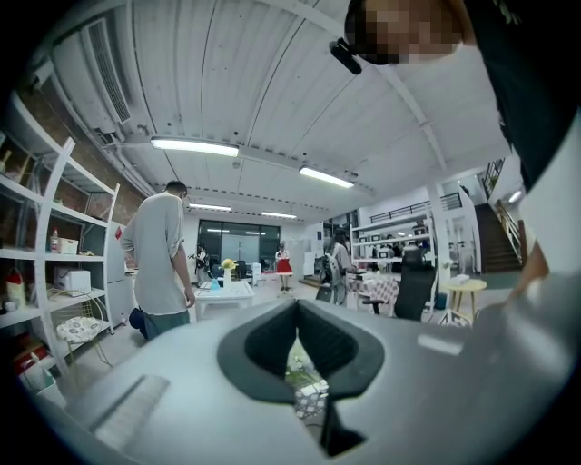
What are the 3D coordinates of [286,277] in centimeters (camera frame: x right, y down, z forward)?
(-22.0, 138.9, 406.7)

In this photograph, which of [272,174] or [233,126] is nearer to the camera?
[233,126]

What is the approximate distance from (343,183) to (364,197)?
1736 millimetres

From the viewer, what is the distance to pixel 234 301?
1.15 meters

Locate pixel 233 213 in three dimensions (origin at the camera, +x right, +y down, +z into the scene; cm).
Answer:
(-211.0, -64.9, 457.8)

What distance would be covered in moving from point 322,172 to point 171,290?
237.7 centimetres

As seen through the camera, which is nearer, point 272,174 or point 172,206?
point 172,206

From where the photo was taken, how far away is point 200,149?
1409mm

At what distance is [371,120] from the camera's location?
139.3 cm

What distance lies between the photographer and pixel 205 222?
4301mm

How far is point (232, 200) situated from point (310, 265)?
353.5 centimetres

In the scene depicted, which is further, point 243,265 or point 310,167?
point 243,265

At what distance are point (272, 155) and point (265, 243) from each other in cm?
336.6

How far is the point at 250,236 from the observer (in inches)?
189.29

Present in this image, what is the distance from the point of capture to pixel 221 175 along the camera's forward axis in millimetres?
2673

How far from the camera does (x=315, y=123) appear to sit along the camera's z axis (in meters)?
1.56

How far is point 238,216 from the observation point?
15.184ft
